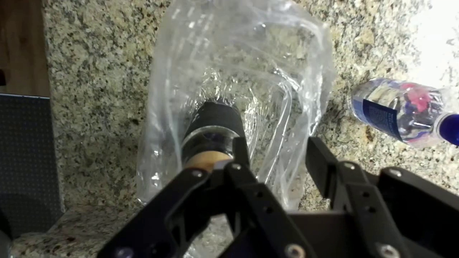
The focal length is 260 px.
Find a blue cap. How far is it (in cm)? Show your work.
Location: (448, 131)
Endpoints: (448, 114), (448, 141)
Size in pixels = 141 - 114 = 27 px
True size ≈ 2.6 cm
Distance from the camera = focal length · true size / size in pixels = 260 · 2.6 / 27 = 25.0 cm
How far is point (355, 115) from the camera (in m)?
0.41
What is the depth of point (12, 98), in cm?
125.3
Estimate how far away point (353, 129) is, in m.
0.43
